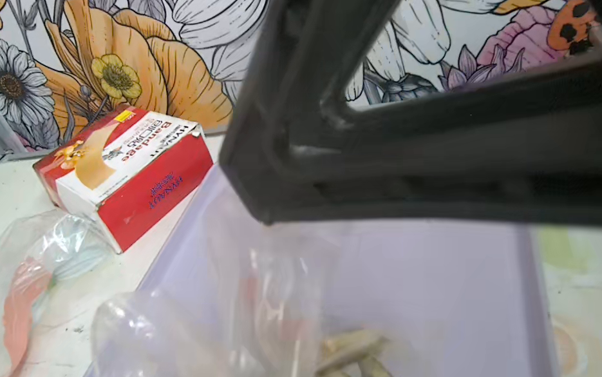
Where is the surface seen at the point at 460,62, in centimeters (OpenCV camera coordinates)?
(15.2, -11.5, 43.2)

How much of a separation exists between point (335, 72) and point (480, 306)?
0.19 metres

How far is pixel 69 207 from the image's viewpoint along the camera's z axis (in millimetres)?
348

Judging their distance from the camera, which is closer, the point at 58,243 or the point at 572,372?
the point at 572,372

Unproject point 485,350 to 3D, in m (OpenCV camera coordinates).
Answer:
(0.081, 0.067, 0.203)

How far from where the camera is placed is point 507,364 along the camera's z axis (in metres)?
0.20

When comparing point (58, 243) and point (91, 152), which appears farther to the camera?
point (91, 152)

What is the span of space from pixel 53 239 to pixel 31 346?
0.282 feet

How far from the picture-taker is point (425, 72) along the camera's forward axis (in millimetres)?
444

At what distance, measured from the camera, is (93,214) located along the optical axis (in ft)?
1.00

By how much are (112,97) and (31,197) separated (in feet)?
0.54

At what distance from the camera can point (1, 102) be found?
1.900 feet

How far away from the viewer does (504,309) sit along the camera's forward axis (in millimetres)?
216

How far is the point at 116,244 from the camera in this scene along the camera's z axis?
31.5 cm

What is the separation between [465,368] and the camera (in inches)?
7.83

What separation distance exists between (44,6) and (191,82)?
0.19 metres
